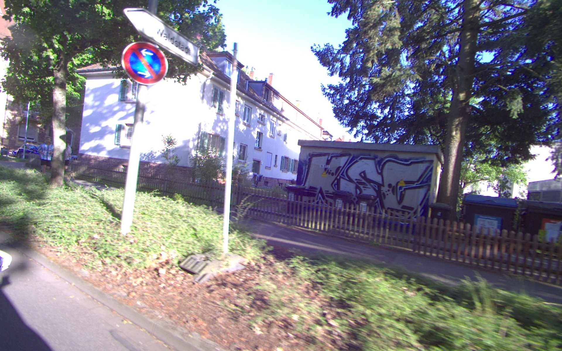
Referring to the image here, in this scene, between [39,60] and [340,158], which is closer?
[39,60]

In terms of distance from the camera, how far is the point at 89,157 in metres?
19.9

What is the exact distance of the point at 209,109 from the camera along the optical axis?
17.7m

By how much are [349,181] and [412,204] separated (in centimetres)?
220

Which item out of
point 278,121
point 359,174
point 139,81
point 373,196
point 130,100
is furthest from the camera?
point 278,121

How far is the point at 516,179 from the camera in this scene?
105ft

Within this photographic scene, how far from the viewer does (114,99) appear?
19.2m

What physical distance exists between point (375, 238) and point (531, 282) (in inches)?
113

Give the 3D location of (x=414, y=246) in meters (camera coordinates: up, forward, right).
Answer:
(-1.38, 6.61, 3.02)

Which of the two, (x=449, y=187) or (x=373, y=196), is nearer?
(x=373, y=196)

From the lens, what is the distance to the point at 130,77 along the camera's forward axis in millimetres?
4101

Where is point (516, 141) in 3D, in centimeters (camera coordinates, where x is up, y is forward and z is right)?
(208, 1486, 1206)

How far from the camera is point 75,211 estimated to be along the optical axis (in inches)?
188

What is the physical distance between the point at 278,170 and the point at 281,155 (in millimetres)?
1545

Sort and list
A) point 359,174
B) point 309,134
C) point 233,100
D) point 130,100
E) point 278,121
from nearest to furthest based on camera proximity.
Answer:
1. point 233,100
2. point 359,174
3. point 130,100
4. point 278,121
5. point 309,134

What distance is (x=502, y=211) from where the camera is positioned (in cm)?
789

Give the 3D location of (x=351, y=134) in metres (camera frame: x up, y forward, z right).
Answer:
(2.99, 18.55, 4.41)

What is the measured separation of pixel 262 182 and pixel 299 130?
932 cm

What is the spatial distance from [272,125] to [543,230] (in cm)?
2105

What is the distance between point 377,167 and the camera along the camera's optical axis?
31.9 feet

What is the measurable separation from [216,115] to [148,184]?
26.7ft

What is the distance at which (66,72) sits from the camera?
745cm

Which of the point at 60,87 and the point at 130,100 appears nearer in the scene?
the point at 60,87
